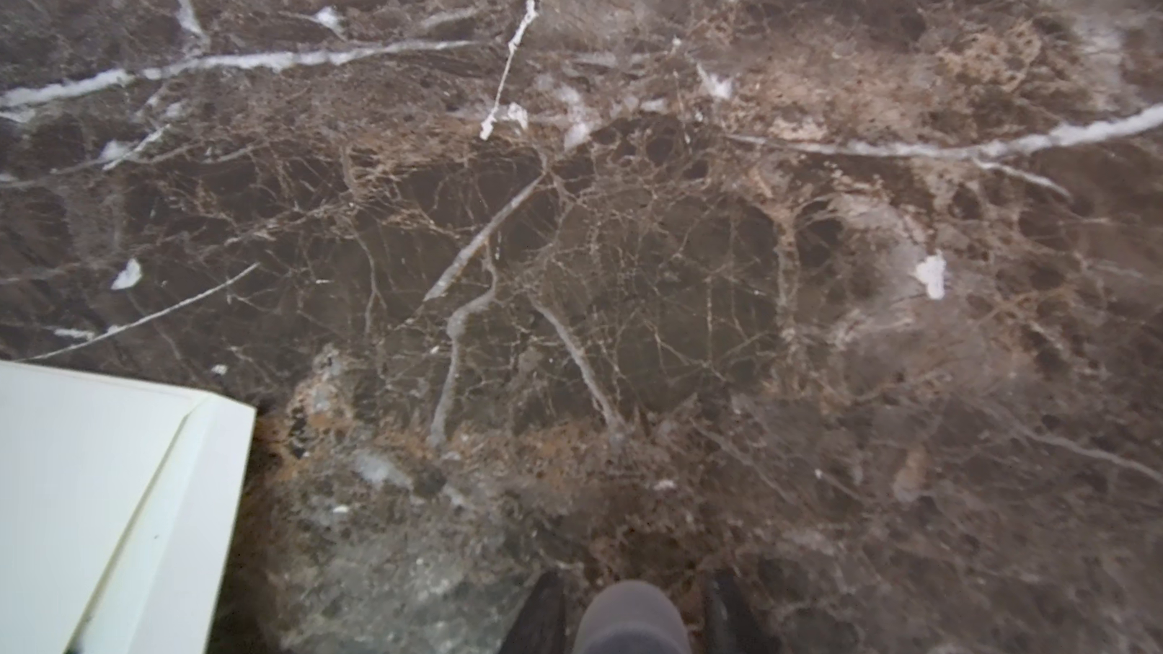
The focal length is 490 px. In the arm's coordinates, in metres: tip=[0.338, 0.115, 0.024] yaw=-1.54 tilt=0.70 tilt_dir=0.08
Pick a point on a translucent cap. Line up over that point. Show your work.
Translucent cap: at (628, 647)
Spot straight below the gripper: (629, 539)
Error right in the picture ≈ 0.001 m
Error up in the picture ≈ -0.010 m
Picture right, in the arm's axes = (cos(yaw), sin(yaw)) = (cos(-1.54), sin(-1.54)) = (0.031, -1.000)
Picture up, in the arm's axes = (-sin(yaw), cos(yaw)) = (1.000, 0.031)
Move = error right * picture right + error up * picture up = 0.001 * (0.031, -1.000) + (-0.010) * (1.000, 0.031) = (-0.010, -0.001) m
New position = tip + move = (0.338, 0.115) + (-0.010, -0.001) = (0.328, 0.114) m
Distance to move = sqrt((-0.010)^2 + (-0.001)^2) = 0.010 m
Lined up before moving (within 0.02 m)? 0.010 < 0.02, so yes
